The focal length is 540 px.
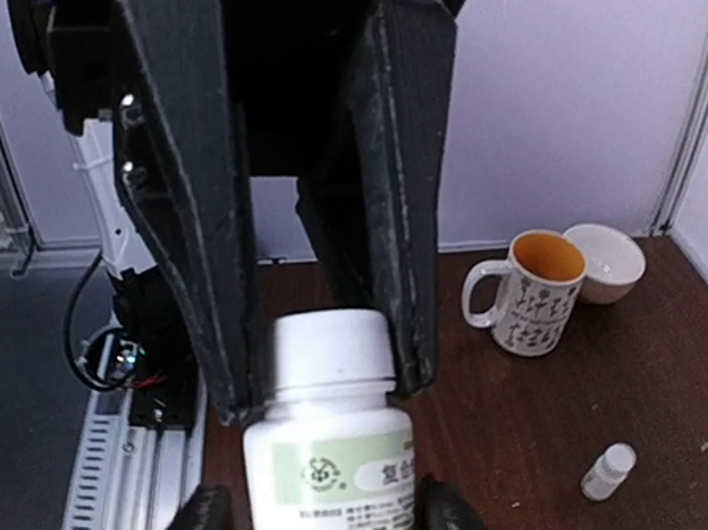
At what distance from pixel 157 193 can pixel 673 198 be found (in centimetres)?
89.0

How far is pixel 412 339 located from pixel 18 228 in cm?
75.6

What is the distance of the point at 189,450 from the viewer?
48.9 centimetres

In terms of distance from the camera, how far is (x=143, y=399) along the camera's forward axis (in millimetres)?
518

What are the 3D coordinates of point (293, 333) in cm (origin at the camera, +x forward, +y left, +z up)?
(8.3, 0.9, -1.1)

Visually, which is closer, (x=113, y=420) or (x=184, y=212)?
(x=184, y=212)

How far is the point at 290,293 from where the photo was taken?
666 mm

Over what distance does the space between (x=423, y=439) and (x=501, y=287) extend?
183 millimetres

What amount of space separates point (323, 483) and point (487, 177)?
27.76 inches

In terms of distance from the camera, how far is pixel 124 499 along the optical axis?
1.440ft

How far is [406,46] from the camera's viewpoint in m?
0.100

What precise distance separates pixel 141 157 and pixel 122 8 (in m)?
0.039

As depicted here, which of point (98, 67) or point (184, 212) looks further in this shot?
point (98, 67)

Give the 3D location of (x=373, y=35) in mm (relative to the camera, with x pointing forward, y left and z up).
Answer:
(101, -4, 46)

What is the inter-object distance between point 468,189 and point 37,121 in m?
0.591

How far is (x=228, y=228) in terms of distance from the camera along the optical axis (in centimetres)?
8.1

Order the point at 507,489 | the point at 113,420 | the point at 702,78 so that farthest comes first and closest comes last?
the point at 702,78 > the point at 113,420 > the point at 507,489

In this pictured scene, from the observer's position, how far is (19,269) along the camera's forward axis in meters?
0.661

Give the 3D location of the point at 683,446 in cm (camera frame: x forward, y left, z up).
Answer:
(49.2, -36.0, -20.3)

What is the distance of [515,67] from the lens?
0.635m

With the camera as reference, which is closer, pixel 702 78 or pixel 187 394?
pixel 187 394

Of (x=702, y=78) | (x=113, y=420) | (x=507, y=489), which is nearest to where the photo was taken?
(x=507, y=489)

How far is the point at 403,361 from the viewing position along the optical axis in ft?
0.301
